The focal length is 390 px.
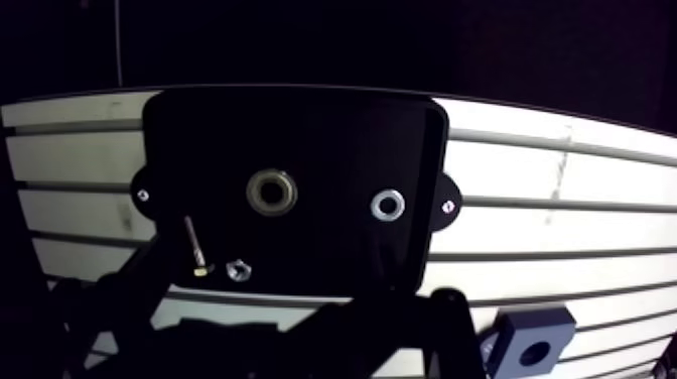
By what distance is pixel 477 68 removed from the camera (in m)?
0.240

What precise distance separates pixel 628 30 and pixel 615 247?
0.203m

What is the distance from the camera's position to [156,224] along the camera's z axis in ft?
0.878

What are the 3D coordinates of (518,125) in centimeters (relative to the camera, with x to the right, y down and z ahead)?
(13.4, -5.4, 25.5)

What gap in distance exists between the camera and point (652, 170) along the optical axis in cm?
27.1

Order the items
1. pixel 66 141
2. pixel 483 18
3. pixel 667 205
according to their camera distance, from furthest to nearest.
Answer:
pixel 667 205, pixel 66 141, pixel 483 18

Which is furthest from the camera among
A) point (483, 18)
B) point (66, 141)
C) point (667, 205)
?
point (667, 205)

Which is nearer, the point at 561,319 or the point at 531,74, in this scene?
the point at 531,74

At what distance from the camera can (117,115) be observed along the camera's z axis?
244 millimetres

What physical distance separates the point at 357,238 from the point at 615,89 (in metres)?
0.246

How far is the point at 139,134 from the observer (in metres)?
0.252

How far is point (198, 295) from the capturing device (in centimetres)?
31.3

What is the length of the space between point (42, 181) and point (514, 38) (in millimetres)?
394

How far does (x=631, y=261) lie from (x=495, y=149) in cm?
22.4

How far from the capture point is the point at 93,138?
0.251 meters

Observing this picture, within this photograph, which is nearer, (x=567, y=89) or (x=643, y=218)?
(x=567, y=89)

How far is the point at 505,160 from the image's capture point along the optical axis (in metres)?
0.266

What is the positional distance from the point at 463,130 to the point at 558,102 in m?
0.083

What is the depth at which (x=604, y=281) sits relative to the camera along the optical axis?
32.0 cm

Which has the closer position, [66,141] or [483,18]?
[483,18]

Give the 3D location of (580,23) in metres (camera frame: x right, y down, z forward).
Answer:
(0.185, -0.132, 0.224)

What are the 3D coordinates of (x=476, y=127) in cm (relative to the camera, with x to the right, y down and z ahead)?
(9.9, -5.1, 25.5)

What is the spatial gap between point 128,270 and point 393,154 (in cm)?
18.4
